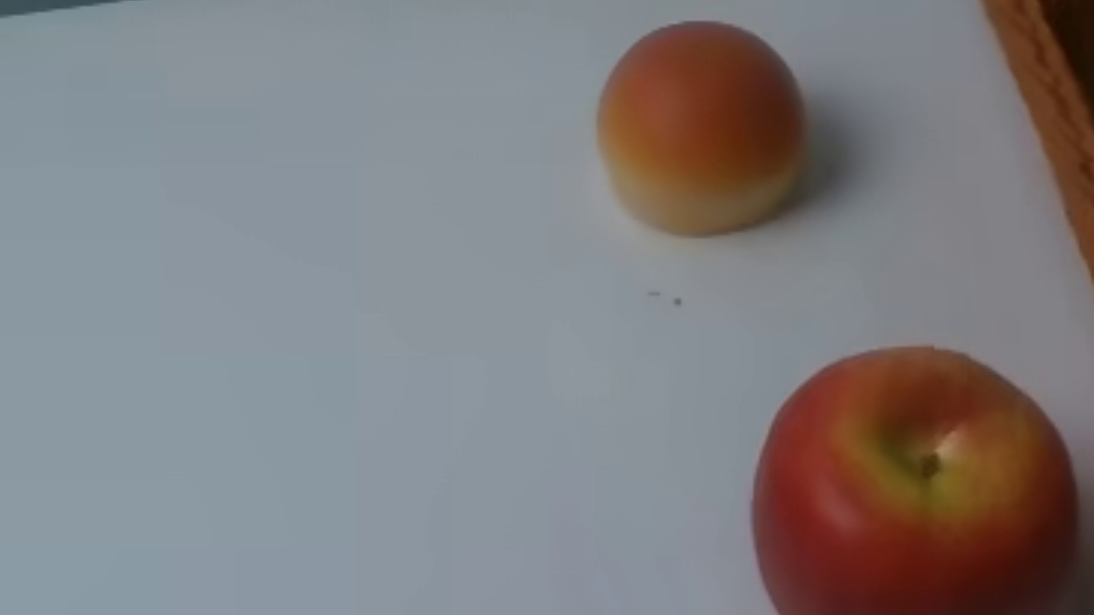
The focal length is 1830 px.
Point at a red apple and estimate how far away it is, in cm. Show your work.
Pixel: (914, 526)
Endpoints: (754, 523), (1074, 523)
Size in pixels = 1074 − 754 = 320 px
True size ≈ 7.8 cm
Distance from the camera = focal length × true size / size in pixels = 1830 × 7.8 / 320 = 44.6 cm
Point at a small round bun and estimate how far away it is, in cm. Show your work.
Pixel: (700, 119)
Endpoints: (700, 22), (700, 233)
Size in pixels = 233 − 22 = 211 px
True size ≈ 6.7 cm
Distance from the camera = focal length × true size / size in pixels = 1830 × 6.7 / 211 = 58.1 cm
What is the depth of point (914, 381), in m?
0.458
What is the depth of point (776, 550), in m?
0.465
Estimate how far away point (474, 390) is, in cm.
55.7
